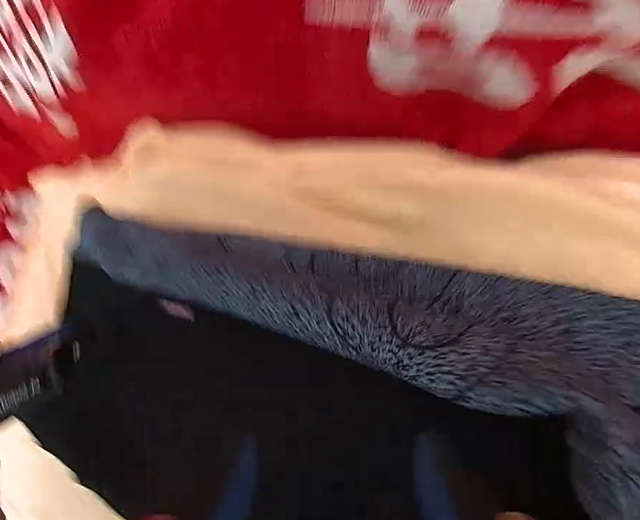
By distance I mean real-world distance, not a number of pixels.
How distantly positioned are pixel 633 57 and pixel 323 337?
158 millimetres

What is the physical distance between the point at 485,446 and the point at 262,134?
0.649 ft

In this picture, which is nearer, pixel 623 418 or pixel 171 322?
pixel 623 418

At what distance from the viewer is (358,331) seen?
0.166 m

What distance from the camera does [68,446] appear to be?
0.750 ft

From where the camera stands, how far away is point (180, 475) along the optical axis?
179mm

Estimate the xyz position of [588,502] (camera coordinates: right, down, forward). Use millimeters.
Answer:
(77, 66, 96)

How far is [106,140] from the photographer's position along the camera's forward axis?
35.0 cm

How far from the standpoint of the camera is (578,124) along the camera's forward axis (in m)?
0.141

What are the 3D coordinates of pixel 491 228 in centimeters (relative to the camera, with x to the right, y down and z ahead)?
(6.4, -1.3, 15.9)

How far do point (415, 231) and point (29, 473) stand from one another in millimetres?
375

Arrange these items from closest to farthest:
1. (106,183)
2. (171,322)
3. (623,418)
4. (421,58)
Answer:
(623,418) < (421,58) < (171,322) < (106,183)

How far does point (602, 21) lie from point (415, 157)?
0.099 metres

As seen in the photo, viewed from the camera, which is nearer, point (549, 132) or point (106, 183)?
point (549, 132)

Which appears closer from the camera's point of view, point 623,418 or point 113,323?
point 623,418

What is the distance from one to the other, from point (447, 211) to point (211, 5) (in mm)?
148

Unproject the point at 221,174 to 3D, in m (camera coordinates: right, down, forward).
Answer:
(-0.058, -0.052, 0.260)

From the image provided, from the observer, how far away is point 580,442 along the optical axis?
0.105m

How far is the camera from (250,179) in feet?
0.809

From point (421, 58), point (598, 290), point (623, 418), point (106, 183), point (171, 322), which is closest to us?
point (623, 418)

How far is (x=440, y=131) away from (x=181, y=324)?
0.488ft

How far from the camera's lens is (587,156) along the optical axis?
5.41 inches

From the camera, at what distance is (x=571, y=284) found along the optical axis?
0.135 metres
